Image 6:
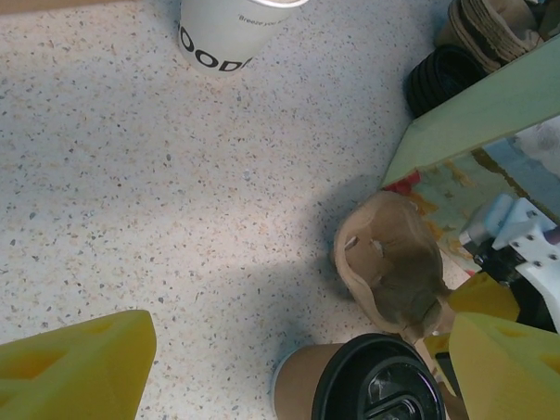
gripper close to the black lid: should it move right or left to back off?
left
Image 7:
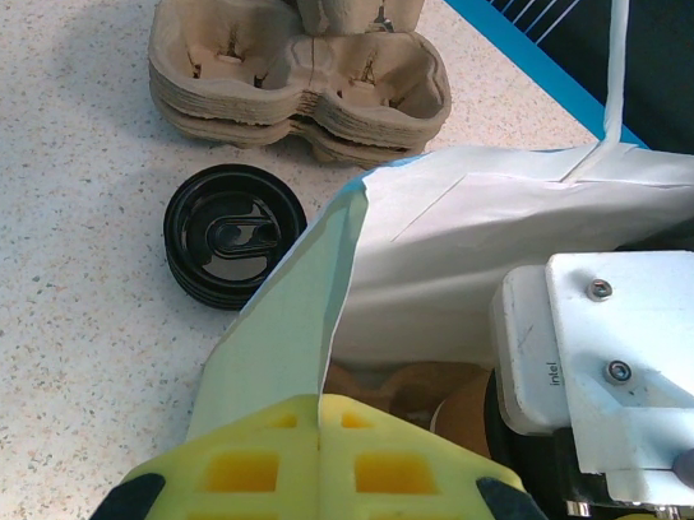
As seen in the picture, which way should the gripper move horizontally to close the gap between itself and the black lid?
left
